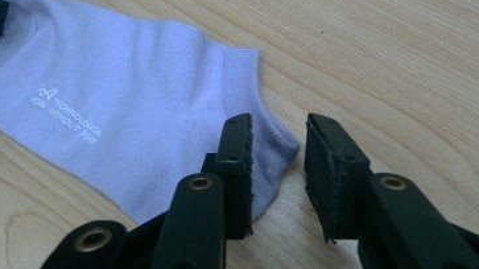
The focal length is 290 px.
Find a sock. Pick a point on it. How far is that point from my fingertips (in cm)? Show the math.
Where the fingertips would meet: pixel (276, 136), depth ≈ 11.2 cm
Sock: pixel (120, 86), depth ≈ 13.2 cm
Forward = object depth − fingertip depth = 13.2 − 11.2 = 2.0 cm
Right of the fingertips ≈ -7.0 cm
Down from the fingertips ≈ -2.2 cm
Distance = √(forward² + right² + down²) = √(2.0² + (-7.0)² + (-2.2)²) = 7.6 cm
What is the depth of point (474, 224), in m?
0.101
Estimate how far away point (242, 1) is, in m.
0.160
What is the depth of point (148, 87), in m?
0.126
